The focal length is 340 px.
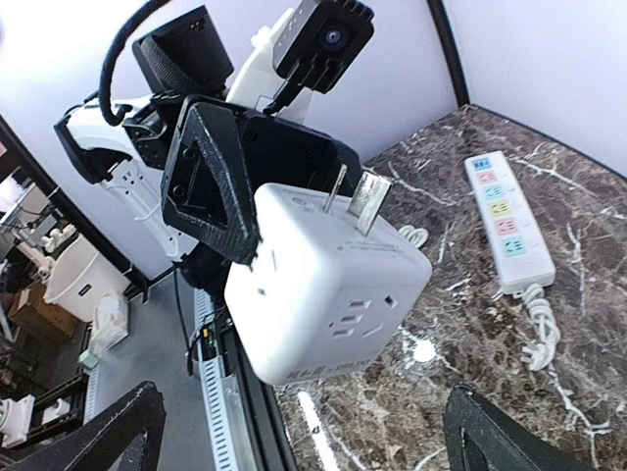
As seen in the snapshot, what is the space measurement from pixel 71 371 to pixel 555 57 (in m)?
3.10

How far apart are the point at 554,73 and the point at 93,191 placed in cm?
101.6

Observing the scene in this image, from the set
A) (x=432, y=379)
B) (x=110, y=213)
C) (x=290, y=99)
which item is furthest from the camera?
(x=110, y=213)

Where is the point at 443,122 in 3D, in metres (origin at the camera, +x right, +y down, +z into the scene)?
(0.352, -0.288, 0.768)

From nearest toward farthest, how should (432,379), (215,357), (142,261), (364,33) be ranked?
(364,33) → (432,379) → (215,357) → (142,261)

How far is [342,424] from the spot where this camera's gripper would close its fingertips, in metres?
0.36

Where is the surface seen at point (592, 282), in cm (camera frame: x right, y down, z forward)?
(40.0, 6.4, 34.4)

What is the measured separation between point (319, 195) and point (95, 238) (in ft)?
2.55

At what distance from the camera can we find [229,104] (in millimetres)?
166

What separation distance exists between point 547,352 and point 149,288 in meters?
0.87

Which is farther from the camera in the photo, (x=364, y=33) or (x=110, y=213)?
(x=110, y=213)

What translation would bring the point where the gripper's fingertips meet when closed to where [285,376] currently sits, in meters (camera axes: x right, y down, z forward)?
(-0.007, -0.003, 0.016)

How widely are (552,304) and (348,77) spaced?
62.9 cm

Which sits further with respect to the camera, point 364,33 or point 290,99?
point 290,99

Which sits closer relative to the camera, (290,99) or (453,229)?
(290,99)

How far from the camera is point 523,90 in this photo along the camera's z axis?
58.8 cm

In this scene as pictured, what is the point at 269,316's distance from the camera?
0.352ft

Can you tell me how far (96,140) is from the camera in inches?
14.05

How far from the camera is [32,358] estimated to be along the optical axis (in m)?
2.44

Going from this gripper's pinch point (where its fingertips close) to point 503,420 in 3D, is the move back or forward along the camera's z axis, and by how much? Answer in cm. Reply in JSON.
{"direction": "back", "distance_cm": 2.7}

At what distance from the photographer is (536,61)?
1.641ft

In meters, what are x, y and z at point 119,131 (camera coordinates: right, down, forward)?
(-0.201, -0.113, 0.315)

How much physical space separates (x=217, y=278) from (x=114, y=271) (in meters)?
0.37

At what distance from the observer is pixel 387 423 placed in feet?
1.20

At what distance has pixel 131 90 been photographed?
0.59 meters

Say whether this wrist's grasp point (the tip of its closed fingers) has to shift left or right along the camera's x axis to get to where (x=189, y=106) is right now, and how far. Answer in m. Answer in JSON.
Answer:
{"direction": "left", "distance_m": 0.057}

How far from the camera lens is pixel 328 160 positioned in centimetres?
19.0
